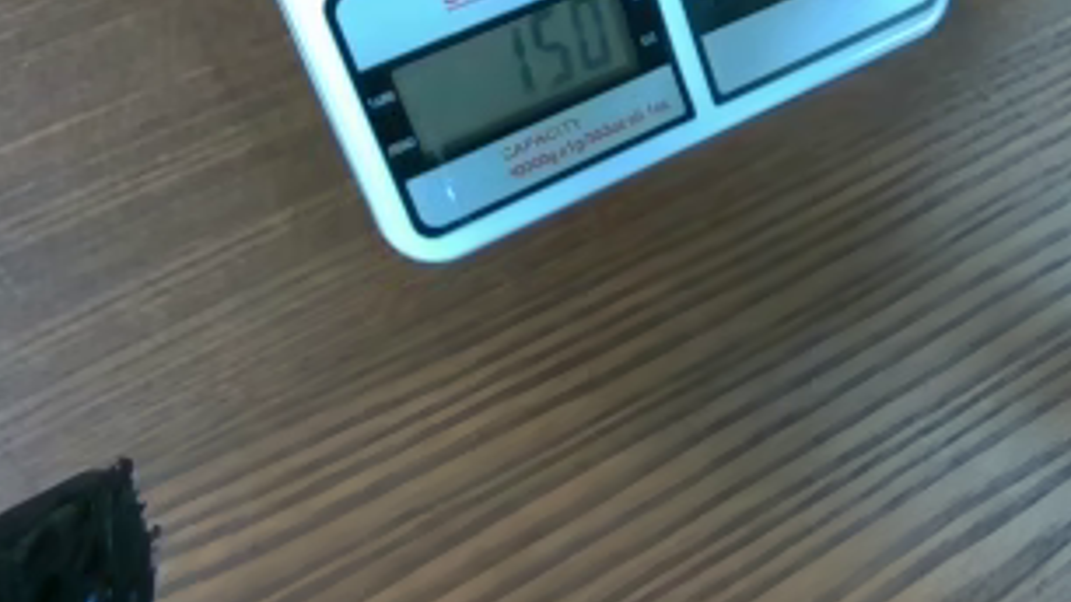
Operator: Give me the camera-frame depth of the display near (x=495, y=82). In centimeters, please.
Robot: Roughly 23.9cm
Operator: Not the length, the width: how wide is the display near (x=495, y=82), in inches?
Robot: Roughly 0.8in
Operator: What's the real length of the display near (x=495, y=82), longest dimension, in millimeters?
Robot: Roughly 50mm
